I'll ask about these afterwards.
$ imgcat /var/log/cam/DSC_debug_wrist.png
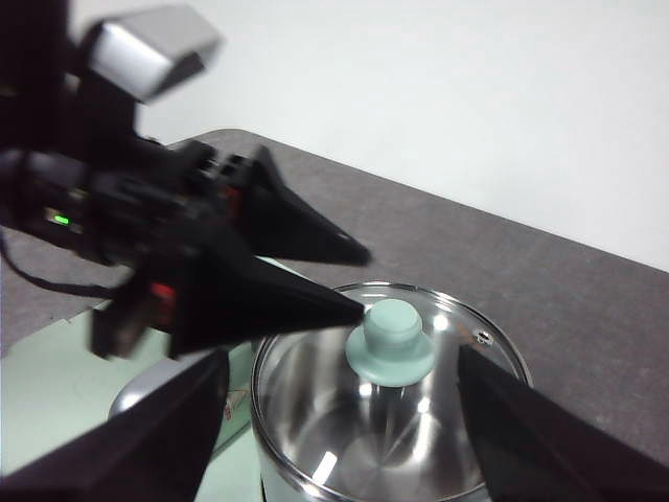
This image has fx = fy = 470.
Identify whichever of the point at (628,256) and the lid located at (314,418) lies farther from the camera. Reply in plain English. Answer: The point at (628,256), by depth.
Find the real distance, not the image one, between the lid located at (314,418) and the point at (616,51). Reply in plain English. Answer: About 520 millimeters, straight-line.
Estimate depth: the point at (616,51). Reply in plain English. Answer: About 534 millimeters from the camera.
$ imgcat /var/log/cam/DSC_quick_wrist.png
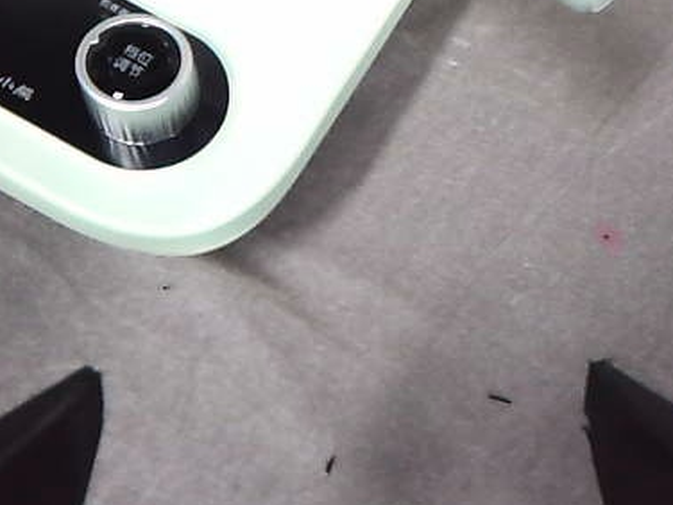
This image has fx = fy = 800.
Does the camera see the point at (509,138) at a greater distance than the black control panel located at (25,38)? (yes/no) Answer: Yes.
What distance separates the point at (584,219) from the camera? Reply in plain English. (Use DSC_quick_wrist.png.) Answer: Close to 305 millimeters.
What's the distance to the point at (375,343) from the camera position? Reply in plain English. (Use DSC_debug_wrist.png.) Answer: Approximately 244 millimeters.
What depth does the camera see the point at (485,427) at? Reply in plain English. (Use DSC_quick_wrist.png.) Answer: Around 276 millimeters.
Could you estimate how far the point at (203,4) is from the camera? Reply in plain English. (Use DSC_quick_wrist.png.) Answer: 258 millimeters.
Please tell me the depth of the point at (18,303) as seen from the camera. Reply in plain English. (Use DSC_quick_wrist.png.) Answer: Its depth is about 275 millimeters.
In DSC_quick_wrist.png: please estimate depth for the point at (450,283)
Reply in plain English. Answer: Roughly 292 millimeters.
